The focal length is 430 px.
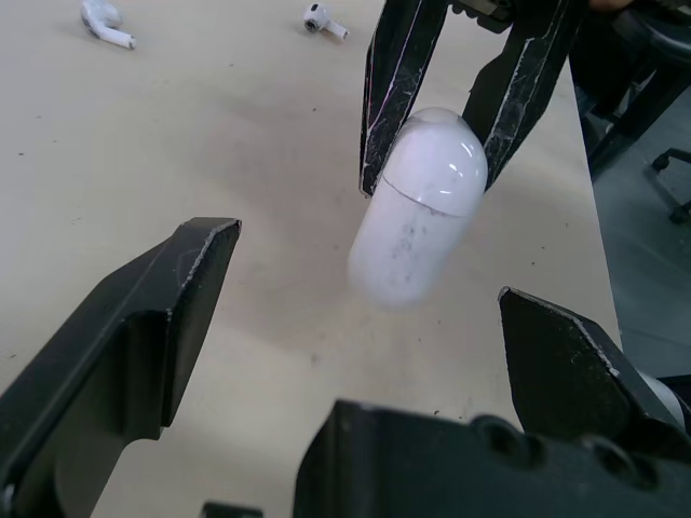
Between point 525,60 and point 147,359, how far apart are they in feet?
0.352

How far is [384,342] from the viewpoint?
0.138m

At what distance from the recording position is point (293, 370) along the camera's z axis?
0.131 m

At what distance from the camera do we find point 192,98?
7.97 inches

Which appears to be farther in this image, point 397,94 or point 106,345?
point 397,94

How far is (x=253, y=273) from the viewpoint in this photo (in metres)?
0.146

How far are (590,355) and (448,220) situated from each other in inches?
1.60

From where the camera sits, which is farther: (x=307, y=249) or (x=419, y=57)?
(x=307, y=249)

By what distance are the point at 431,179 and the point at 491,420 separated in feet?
0.174

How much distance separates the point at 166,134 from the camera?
0.185 m

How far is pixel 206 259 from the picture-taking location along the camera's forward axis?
7.5cm

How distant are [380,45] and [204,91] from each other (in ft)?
0.426

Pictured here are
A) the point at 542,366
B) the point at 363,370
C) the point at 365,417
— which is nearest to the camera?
the point at 365,417

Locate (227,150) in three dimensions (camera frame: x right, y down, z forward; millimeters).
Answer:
(-52, -47, 185)

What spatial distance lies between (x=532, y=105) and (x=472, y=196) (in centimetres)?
3.0

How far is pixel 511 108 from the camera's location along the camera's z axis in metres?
0.104

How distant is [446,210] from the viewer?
3.81 inches

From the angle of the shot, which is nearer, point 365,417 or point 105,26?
point 365,417

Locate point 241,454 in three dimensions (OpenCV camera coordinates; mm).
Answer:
(-27, 51, 110)

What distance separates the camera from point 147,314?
6.1 centimetres

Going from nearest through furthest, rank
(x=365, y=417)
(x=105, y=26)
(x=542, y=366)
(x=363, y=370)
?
1. (x=365, y=417)
2. (x=542, y=366)
3. (x=363, y=370)
4. (x=105, y=26)

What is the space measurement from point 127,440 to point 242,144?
14.8 centimetres

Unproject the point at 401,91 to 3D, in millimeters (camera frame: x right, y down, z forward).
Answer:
(14, -41, 104)
